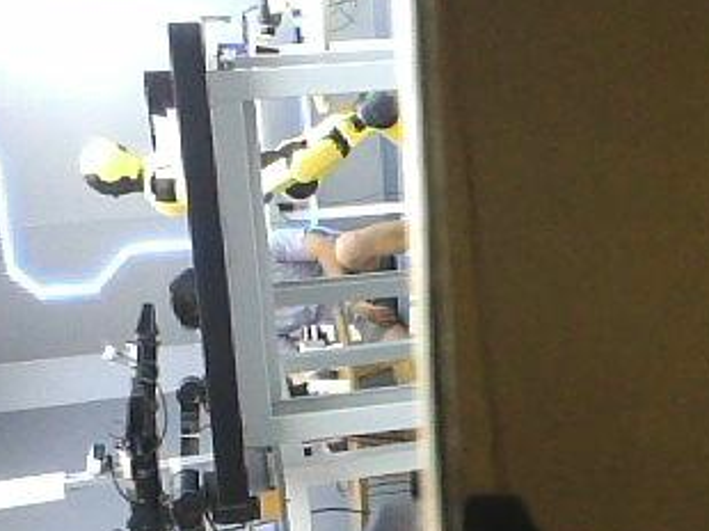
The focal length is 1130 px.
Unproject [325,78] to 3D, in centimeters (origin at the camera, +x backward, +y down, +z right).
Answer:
(-152.9, -25.1, -3.8)

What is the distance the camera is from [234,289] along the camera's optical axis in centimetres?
144.9

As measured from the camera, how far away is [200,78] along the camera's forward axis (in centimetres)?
137.1

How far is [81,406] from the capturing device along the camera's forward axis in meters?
3.68

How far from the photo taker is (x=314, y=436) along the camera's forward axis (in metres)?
1.58

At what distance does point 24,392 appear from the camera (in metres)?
3.64

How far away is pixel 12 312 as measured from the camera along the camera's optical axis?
141.18 inches

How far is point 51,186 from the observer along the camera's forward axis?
11.393ft

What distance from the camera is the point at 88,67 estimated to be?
3363 mm

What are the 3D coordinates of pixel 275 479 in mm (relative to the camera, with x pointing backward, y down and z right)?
(-1548, 292, -107)

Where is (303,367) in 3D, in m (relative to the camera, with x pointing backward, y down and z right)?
(-2.084, 0.188, -0.094)

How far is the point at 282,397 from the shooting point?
1568 mm
